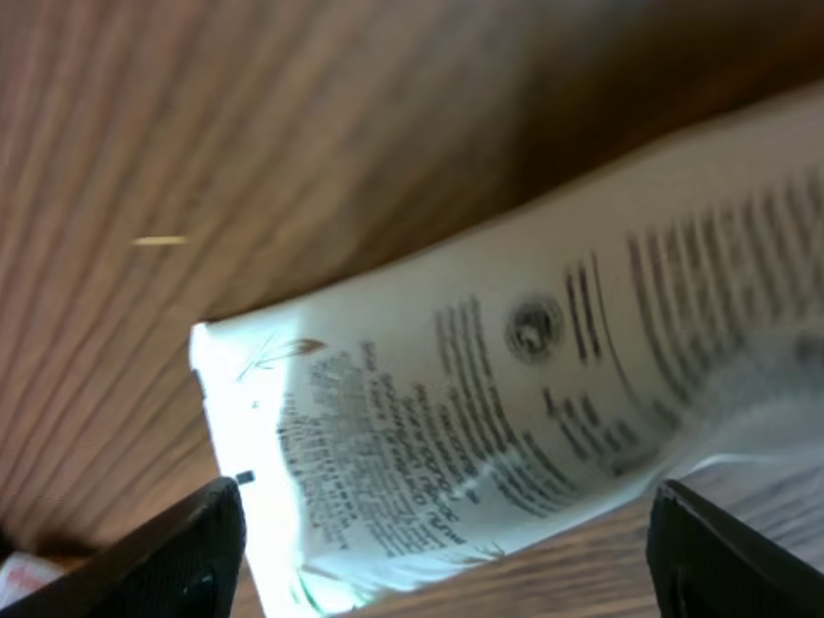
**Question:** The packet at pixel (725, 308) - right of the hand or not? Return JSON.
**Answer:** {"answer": true}

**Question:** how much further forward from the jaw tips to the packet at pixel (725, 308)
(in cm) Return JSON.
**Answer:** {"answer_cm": 0.6}

